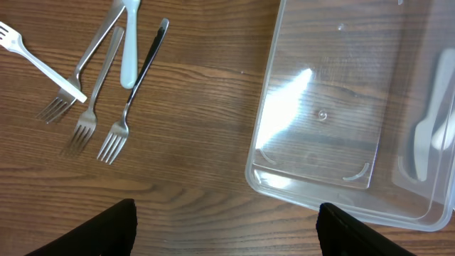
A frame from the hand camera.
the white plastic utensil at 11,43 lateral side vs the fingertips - Left
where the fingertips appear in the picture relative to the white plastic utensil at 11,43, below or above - Below
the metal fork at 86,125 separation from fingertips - 28.0 cm
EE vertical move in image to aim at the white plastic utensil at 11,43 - Up
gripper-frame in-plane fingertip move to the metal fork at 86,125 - Left: 18.6 cm, then down: 5.7 cm
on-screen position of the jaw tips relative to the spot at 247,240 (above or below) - Above
